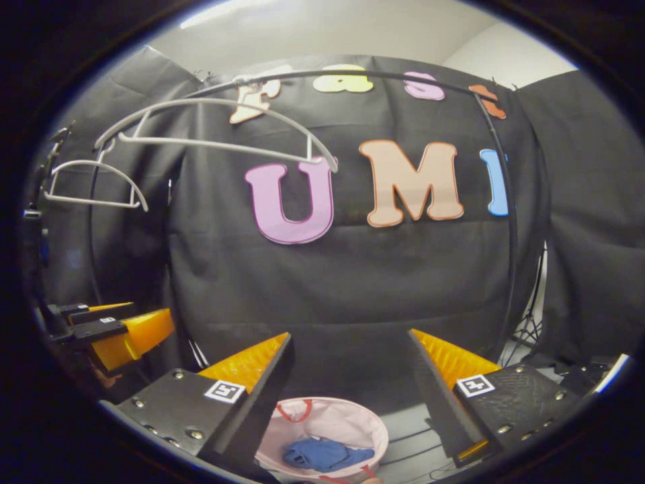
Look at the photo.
Please tell me the depth of the surface at column 449, row 228 as seen from the camera. (Unit: centimetres) Roughly is fine.
Answer: 62 cm
Please tell me the depth of the surface at column 388, row 349 as seen from the camera. (Unit: centimetres) Roughly is fine.
Answer: 61 cm
Please tell me the depth of the surface at column 291, row 211 as seen from the camera. (Unit: centimetres) Roughly is fine.
Answer: 65 cm
